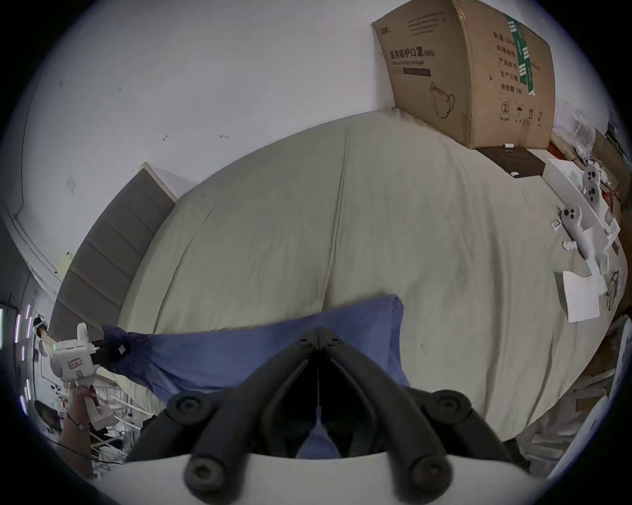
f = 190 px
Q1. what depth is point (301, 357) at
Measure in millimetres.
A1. 73mm

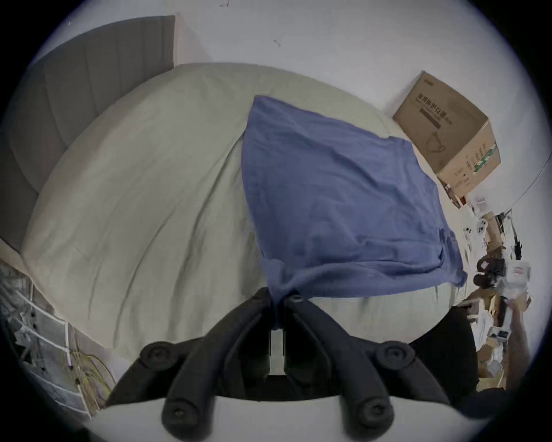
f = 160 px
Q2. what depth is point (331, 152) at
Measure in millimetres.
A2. 285mm

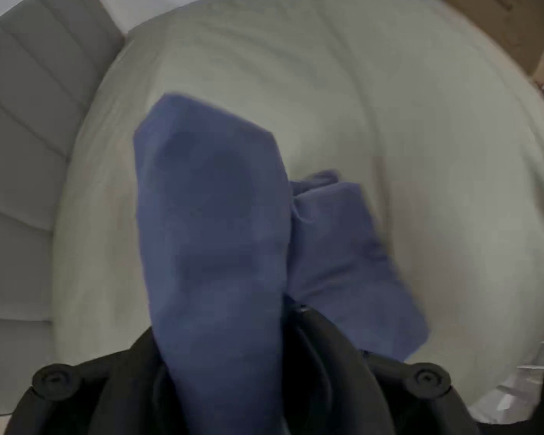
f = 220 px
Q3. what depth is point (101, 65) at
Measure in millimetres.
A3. 385mm

